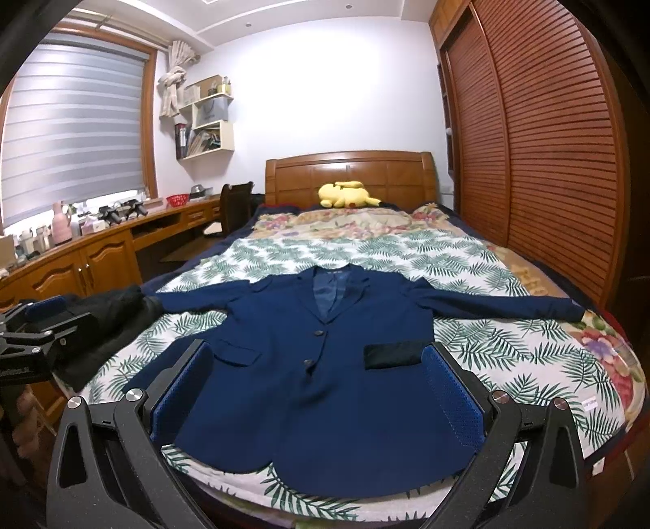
**Give me the direct distance from the surface at x=401, y=457 to the surface at x=244, y=455. Report lengths in centimetres.**
18.6

**Not the pixel distance, the real one: how far is the surface at x=260, y=93 from the surface at x=341, y=460? Report lengths in centimetres.**
260.3

**Which is the more distant of the surface at x=260, y=93 and the surface at x=281, y=472?**
surface at x=260, y=93

**dist the surface at x=281, y=472 to the surface at x=488, y=361? Report lengths in centimetres.**
38.3

**What's the depth to the surface at x=341, y=460? Report lengths in centimetres.**
23.0

